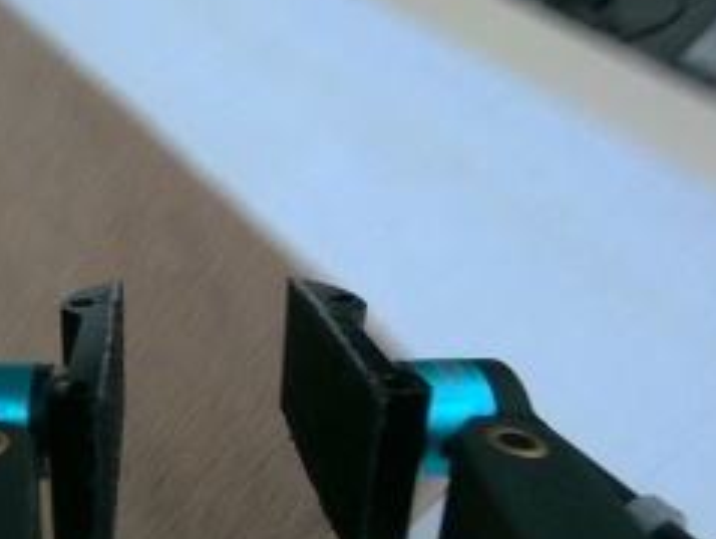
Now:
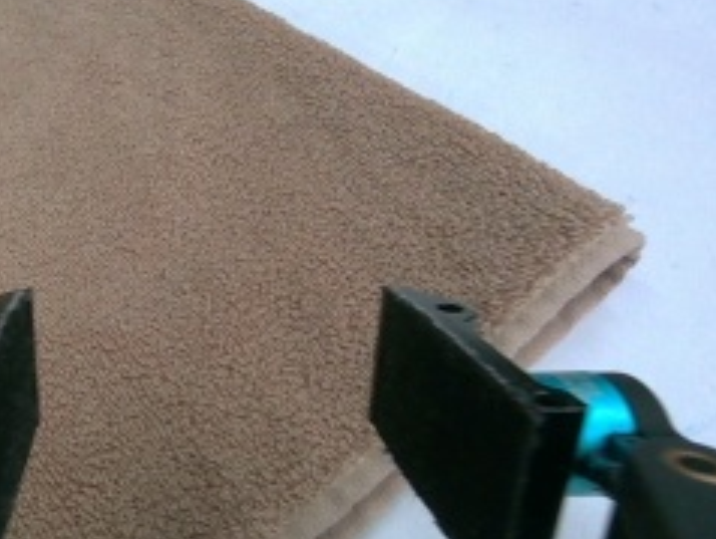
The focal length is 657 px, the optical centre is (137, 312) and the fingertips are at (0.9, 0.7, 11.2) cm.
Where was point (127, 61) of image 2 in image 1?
[22, 183]
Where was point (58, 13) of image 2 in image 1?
out of view
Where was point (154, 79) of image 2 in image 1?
[47, 209]
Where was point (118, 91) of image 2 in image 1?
[10, 219]
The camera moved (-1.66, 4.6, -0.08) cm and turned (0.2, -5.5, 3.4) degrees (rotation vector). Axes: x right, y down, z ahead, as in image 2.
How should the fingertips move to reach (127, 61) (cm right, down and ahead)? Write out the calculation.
Same point in image 1: (22, 183)
Lens distortion: small
Without the rotation = (22, 183) rotated by (-0.2, 5.5, -3.4) degrees = (79, 192)
Disparity in y = 192 - 61 = 131 px
Pixels from centre = 192 - 312 = -120 px
Depth = (focal length * move down - pixels from centre * move ahead) / disparity = (657 * 4.6 - (-120) * (-0.08)) / 131 = (3022.2 - 9.6) / 131 = 3012.6 / 131 = 23.0 cm
Right of the camera = (x - centre x) * depth / focal length = (127 - 137) * 23.0 / 657 = -0.4 cm
Down from the camera = (y - centre y) * depth / focal length = (61 - 312) * 23.0 / 657 = -8.8 cm
From the fingertips = (right, down, depth) - fingertips = (-0.4, -8.8, 23.0) - (0.9, 0.7, 11.2) = (-1.3, -9.5, 11.8) cm
Between the fingers? no
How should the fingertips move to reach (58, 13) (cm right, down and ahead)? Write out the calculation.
Same point in image 1: out of view, so can't triangulate
Depth ≈ 25.7 cm
Right of the camera = (x - centre x) * depth / focal length = (58 - 137) * 25.7 / 657 = -3.1 cm
Down from the camera = (y - centre y) * depth / focal length = (13 - 312) * 25.7 / 657 = -11.7 cm
From the fingertips = (right, down, depth) - fingertips = (-3.1, -11.7, 25.7) - (0.9, 0.7, 11.2) = (-4.0, -12.4, 14.5) cm
Between the fingers? no
